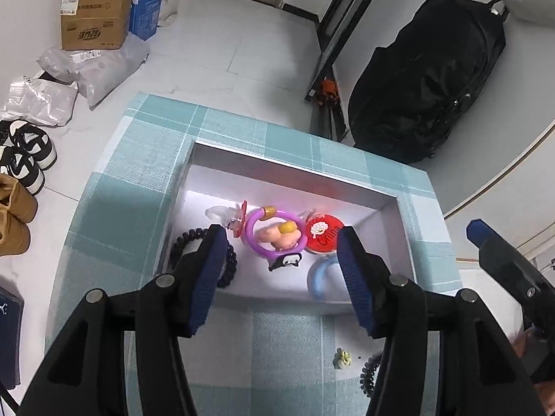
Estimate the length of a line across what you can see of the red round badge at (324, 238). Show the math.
Physical size ≈ 3.3 cm
Edges: (324, 253), (325, 215)
Apparent size = √((325 − 324)² + (253 − 215)²) = 38 px
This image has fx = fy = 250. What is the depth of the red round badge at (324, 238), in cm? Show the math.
Distance from the camera = focal length × physical size / apparent size = 250 × 3.3 / 38 = 21.7 cm
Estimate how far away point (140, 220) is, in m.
0.17
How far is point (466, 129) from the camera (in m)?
0.43
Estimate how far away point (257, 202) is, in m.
0.22
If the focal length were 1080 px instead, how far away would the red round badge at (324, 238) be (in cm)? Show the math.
Distance from the camera = focal length × physical size / apparent size = 1080 × 3.3 / 38 = 93.8 cm
